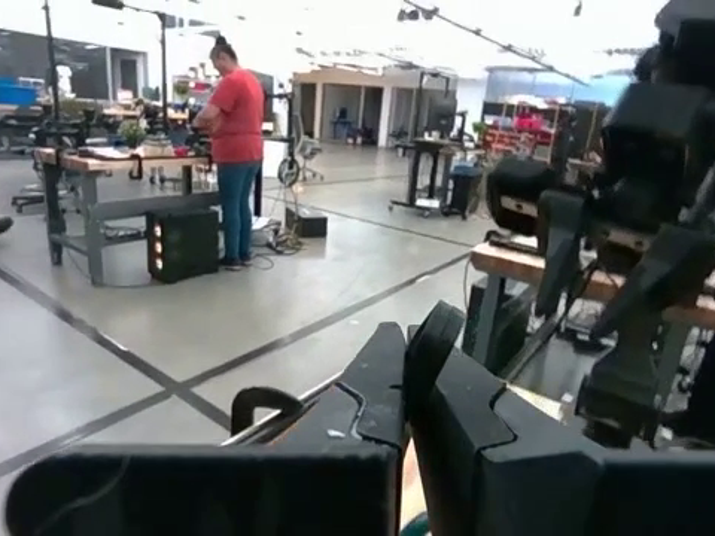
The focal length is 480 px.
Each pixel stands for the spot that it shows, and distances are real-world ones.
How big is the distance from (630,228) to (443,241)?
189.21 inches

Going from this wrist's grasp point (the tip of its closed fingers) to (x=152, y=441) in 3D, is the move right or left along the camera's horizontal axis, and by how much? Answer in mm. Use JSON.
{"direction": "left", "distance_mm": 798}

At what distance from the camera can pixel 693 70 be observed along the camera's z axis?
286 millimetres

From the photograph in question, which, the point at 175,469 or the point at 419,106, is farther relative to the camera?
the point at 419,106

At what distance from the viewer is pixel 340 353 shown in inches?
103.99

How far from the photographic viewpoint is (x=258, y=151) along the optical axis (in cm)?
330.2

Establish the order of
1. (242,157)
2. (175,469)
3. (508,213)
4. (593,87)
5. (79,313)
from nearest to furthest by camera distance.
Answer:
(175,469), (508,213), (79,313), (242,157), (593,87)

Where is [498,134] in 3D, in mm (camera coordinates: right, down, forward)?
(1527, -1446, 5232)

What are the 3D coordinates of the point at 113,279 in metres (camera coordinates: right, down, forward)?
(-1.652, 0.076, 3.264)

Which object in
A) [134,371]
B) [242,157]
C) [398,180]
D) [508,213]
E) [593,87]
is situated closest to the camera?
[508,213]

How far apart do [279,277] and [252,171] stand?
80.6cm

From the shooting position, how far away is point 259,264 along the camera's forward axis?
3.893 metres

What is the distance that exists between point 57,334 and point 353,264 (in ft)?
7.463

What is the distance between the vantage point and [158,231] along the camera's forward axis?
10.467 feet

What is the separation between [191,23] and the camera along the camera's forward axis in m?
4.745

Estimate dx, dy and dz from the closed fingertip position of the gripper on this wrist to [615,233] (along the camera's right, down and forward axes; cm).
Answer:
(15.5, -4.2, 19.8)

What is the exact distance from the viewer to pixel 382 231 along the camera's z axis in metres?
5.143

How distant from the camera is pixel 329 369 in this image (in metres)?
2.476

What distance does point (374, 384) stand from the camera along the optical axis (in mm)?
76

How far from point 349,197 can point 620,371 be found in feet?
17.996

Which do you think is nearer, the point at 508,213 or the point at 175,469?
the point at 175,469

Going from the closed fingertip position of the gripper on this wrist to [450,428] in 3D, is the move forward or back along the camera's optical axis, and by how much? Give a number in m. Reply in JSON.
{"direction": "back", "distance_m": 0.040}

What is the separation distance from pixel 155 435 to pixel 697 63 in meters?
2.024

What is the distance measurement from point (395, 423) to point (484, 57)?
18.361 feet

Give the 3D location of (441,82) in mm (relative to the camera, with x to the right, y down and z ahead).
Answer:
(928, -2045, 5323)

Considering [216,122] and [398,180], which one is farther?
[398,180]

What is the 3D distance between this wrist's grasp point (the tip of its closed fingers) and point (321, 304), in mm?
3175
